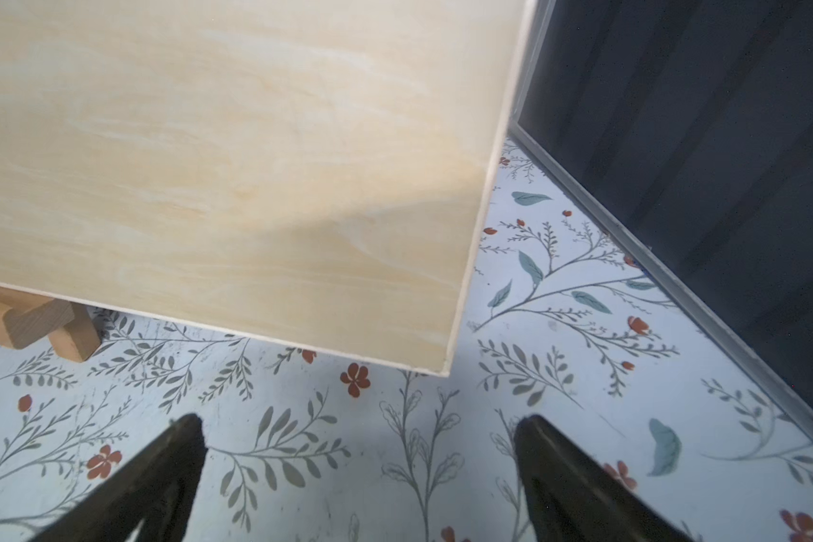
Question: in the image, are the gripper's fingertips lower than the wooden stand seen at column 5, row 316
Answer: Yes.

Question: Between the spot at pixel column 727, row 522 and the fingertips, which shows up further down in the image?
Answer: In the image, the spot at pixel column 727, row 522 appears further down.

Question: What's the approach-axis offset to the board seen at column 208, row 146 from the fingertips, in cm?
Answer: The approach-axis offset between the TCP and the board is 5.6cm.

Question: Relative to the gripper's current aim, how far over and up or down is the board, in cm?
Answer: The sideways and vertical offset from the gripper's axis to the board is 5.7cm left and 6.7cm up.

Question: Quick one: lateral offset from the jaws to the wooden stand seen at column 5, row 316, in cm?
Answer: For the fingers to line up with the wooden stand seen at column 5, row 316, the hand should shift 16.3cm left.

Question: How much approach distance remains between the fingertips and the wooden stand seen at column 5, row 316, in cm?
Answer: For the fingertips to be even with the wooden stand seen at column 5, row 316, the arm must advance 5.2cm.

